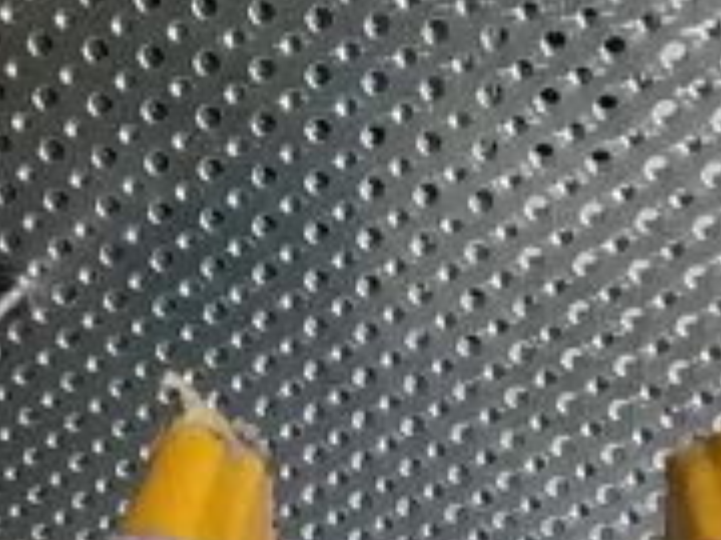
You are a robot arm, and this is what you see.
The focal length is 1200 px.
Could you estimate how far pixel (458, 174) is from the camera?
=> Roughly 42.9 centimeters
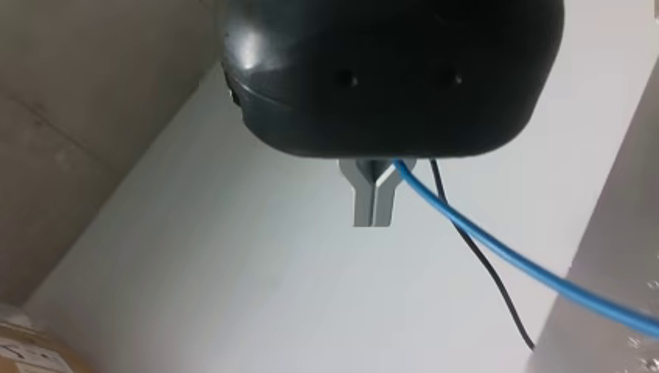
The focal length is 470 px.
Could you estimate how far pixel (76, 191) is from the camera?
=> Roughly 197.2 centimeters
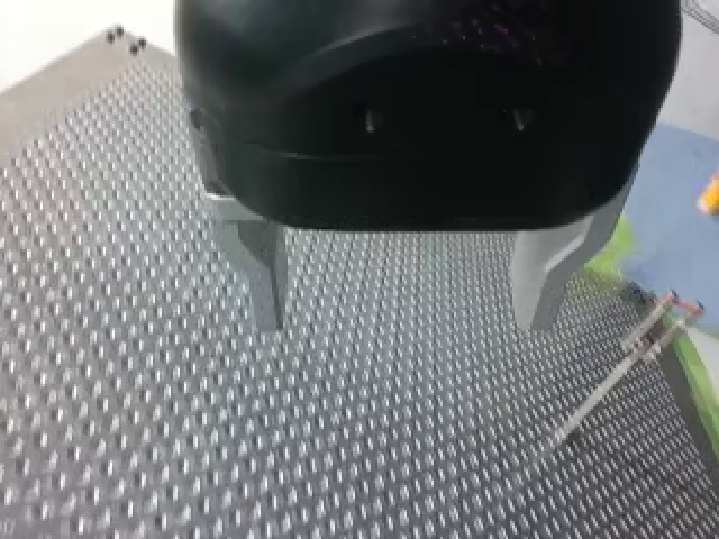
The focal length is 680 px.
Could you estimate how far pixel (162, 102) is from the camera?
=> Roughly 77.5 centimeters
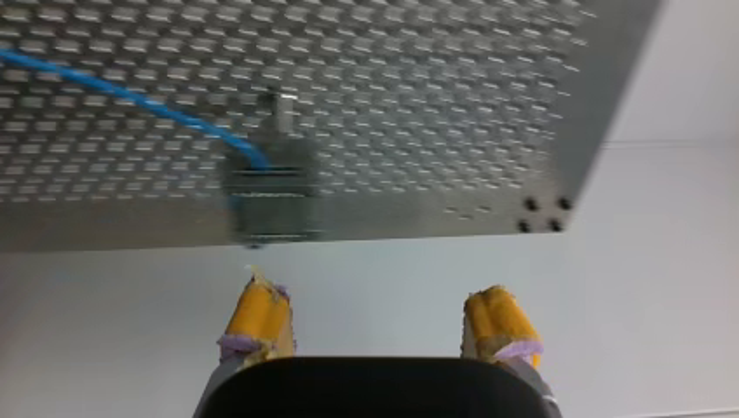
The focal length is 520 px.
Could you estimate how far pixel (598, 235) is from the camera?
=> Roughly 58.5 centimeters
